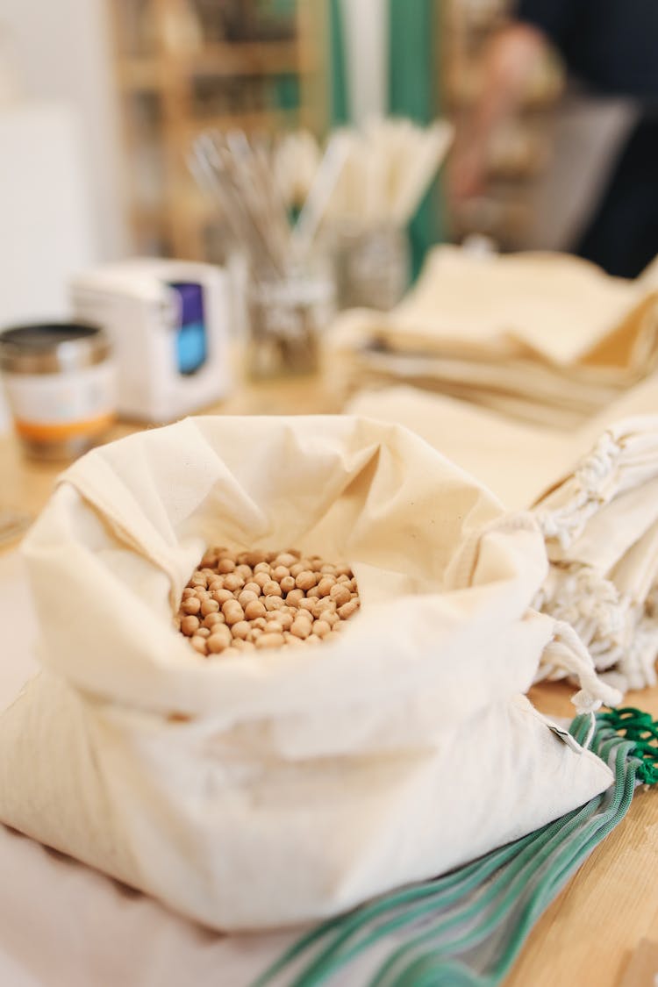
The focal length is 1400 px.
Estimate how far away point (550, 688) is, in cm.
83.5
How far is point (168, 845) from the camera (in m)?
0.681
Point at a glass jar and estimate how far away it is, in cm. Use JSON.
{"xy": [288, 320], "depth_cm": 125.5}
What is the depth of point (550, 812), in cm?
73.4
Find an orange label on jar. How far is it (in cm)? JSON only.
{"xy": [62, 428], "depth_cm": 108.5}
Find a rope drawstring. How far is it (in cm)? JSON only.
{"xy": [580, 668], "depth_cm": 74.2}
